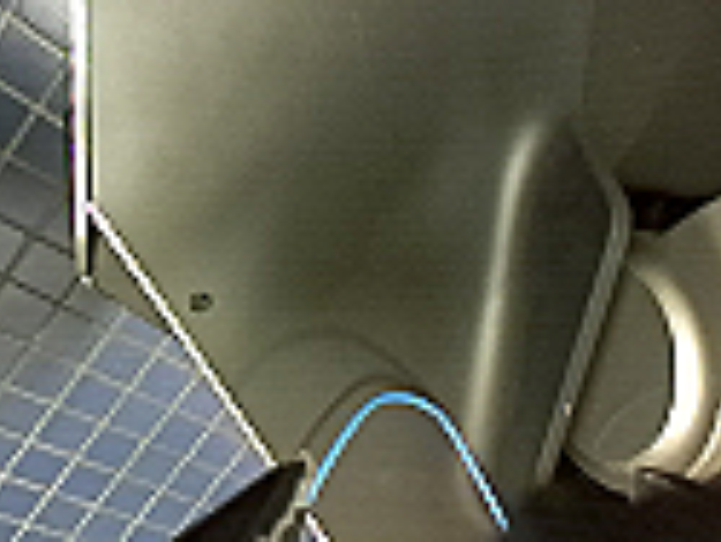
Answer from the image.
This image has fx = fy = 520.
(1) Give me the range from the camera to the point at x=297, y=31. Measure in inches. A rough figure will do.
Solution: 9in
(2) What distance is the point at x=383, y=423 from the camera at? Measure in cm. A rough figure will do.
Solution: 27cm
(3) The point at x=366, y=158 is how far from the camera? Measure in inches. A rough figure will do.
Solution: 9in
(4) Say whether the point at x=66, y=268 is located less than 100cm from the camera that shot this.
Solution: yes
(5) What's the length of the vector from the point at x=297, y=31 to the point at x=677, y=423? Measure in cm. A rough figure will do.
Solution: 23cm
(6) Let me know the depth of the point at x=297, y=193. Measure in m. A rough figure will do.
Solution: 0.23m
